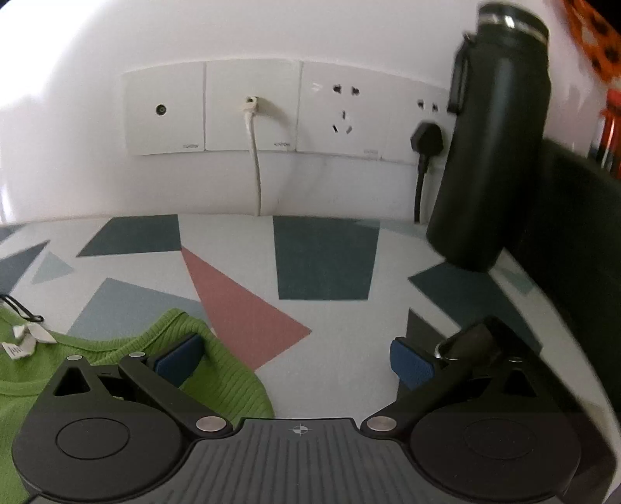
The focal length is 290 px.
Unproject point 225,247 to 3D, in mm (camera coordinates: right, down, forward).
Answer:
(-59, -18, 234)

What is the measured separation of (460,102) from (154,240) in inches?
11.63

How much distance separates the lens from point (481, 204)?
0.206 m

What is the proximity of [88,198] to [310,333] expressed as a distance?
289 millimetres

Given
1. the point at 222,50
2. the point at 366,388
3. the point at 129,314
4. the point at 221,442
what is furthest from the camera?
the point at 222,50

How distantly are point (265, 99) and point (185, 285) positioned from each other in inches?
6.82

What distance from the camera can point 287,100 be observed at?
0.228m

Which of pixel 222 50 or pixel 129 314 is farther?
pixel 222 50

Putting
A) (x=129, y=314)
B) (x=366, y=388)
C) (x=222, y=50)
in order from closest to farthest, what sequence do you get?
(x=366, y=388) < (x=129, y=314) < (x=222, y=50)

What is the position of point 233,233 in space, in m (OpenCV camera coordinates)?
(-0.056, -0.032, 0.251)

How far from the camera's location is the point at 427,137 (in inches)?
9.39

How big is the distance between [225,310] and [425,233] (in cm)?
21.4

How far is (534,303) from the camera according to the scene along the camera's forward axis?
0.199 metres

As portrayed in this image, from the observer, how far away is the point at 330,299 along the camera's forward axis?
0.192 meters

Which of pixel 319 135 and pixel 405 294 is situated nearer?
pixel 405 294

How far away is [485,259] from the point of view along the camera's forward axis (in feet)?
0.754

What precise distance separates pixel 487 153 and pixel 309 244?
17.2cm

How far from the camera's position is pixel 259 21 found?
0.181 m

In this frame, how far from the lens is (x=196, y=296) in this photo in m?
0.185

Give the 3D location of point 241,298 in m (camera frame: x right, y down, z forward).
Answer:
(-0.036, 0.019, 0.187)

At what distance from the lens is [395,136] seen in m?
0.249

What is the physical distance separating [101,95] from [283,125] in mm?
191

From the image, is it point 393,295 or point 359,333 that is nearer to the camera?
point 359,333
